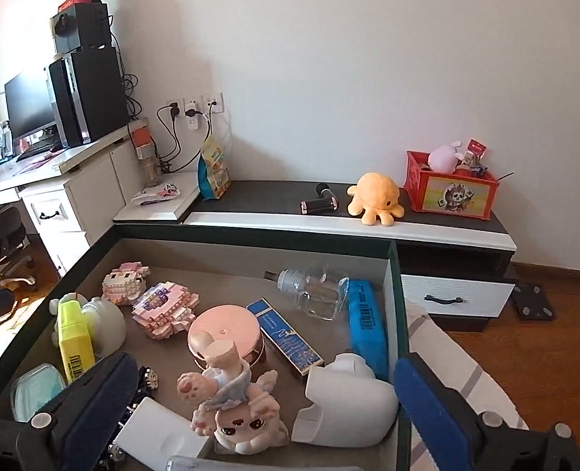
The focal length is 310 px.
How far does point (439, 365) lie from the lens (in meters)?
0.20

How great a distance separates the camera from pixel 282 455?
15.1 cm

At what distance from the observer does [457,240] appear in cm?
89.9

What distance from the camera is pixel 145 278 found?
0.29 metres

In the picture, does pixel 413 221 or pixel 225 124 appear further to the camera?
pixel 225 124

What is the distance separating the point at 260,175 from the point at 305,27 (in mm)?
657

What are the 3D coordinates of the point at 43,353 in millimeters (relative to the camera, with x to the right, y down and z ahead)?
(-207, 94, 182)

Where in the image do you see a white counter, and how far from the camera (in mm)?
(21, 177), 785 mm

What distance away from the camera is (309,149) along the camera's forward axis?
1209mm

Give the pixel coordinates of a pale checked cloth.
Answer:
(463, 366)

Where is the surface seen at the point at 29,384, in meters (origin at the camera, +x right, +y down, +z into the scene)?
(-0.189, 0.104, 0.142)

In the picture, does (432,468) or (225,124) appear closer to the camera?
(432,468)

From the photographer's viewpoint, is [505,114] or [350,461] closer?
[350,461]

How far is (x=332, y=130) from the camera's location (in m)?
1.15

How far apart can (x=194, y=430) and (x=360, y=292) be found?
17.6 cm

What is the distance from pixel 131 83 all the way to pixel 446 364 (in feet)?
4.75

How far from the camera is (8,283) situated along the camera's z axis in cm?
131.6

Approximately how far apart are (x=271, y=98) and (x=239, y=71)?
0.17m

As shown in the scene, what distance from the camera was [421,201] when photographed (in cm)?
102.2

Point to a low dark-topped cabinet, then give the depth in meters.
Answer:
(269, 197), 1.149 meters
